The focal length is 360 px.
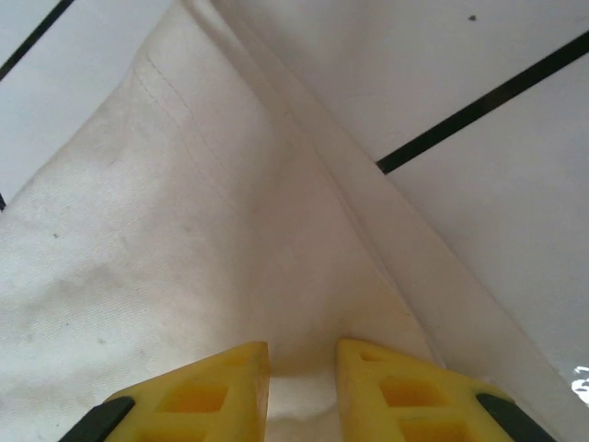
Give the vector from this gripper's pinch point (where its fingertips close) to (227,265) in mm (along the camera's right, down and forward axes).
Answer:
(-21, -23, 11)

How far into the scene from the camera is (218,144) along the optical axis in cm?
10.2

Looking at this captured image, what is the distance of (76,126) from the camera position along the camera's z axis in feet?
0.392

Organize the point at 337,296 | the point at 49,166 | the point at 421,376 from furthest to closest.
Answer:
1. the point at 49,166
2. the point at 337,296
3. the point at 421,376

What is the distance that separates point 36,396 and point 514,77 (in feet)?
0.599

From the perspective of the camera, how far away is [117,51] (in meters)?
0.112

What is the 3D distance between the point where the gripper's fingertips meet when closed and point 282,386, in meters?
0.014

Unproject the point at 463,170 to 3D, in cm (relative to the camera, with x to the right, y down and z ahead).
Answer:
(3.9, -1.2, 8.3)

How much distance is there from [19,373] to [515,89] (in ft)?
0.600

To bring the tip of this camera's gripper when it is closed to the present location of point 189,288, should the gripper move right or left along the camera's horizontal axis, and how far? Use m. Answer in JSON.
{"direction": "left", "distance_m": 0.034}

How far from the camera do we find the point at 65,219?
12.3 centimetres

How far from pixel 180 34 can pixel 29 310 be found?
0.362 feet

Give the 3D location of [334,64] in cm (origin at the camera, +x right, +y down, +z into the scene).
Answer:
(1.0, -4.0, 9.1)

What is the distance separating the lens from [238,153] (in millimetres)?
100

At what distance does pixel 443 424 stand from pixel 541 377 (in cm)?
4.0

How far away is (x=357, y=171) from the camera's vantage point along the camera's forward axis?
91mm

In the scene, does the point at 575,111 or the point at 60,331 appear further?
the point at 60,331

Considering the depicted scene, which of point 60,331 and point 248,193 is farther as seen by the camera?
point 60,331

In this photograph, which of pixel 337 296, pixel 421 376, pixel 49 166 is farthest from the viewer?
pixel 49 166

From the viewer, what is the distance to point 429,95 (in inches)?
3.33

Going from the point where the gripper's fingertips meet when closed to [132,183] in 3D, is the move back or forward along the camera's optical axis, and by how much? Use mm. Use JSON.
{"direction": "forward", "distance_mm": 20}

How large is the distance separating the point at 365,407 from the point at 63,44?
0.455ft

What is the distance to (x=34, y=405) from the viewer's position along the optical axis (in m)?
0.135

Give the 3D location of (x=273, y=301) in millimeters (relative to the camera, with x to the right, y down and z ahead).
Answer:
(-6, 21, 100)

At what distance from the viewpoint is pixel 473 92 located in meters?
0.082

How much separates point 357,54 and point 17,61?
119 mm
